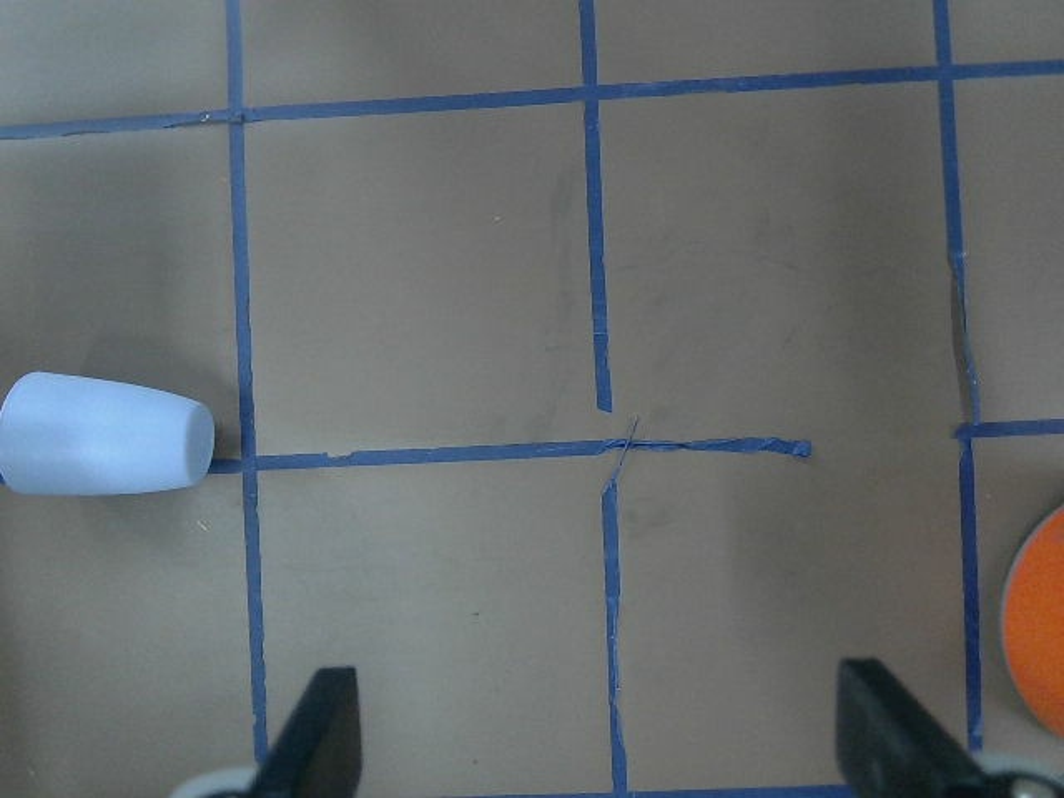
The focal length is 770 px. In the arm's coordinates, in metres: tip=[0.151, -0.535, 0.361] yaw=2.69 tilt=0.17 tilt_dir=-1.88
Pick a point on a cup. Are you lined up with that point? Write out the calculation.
Cup: pixel (78, 436)
Spot straight below the gripper: (572, 519)
Gap right in the image ~ -0.292 m
Gap up in the image ~ 0.061 m
Image right, in the arm's axes = (cos(yaw), sin(yaw)) = (cos(2.69), sin(2.69)) = (-0.900, 0.436)
Image up, in the arm's axes = (-sin(yaw), cos(yaw)) = (-0.436, -0.900)
Move = gap right * image right + gap up * image up = -0.292 * (-0.900, 0.436) + 0.061 * (-0.436, -0.900) = (0.236, -0.182) m
Target = tip + move = (0.151, -0.535) + (0.236, -0.182) = (0.387, -0.717) m
Distance to move = sqrt(0.236**2 + (-0.182)**2) = 0.298 m
Lined up (within 0.02 m)? 0.298 >= 0.02, so no
